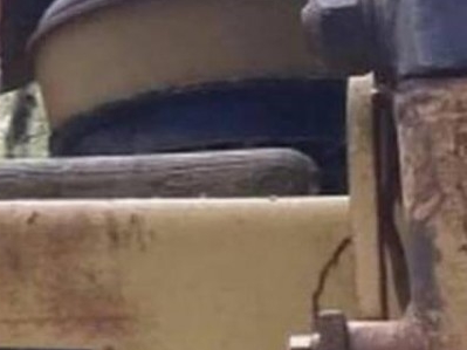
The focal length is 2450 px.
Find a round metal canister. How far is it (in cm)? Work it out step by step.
Position in the image: (194, 56)
Edge pixels: (35, 68), (311, 49)
Apparent size = √((311 − 35)² + (68 − 49)²) = 277 px
Real size ≈ 24.1 cm
Distance = focal length × real size ÷ apparent size = 2450 × 24.1 ÷ 277 = 213.2 cm
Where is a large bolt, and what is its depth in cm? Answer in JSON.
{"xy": [345, 23], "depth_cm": 139.5}
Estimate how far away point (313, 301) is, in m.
1.601
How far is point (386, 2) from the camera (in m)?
1.369
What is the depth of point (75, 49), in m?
2.232
